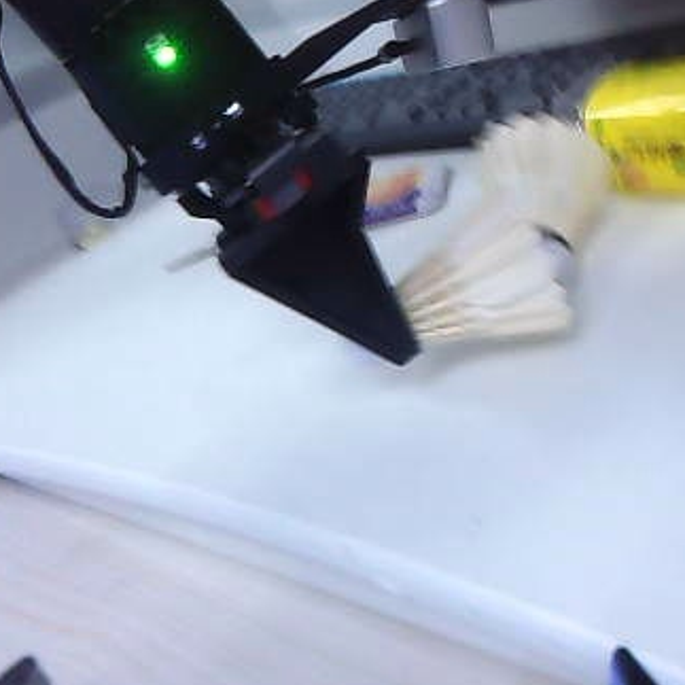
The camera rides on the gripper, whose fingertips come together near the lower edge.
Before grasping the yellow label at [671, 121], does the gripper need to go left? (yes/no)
no
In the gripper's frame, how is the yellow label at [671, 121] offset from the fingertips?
4.4 inches right, 3.1 inches down, 13.6 inches forward
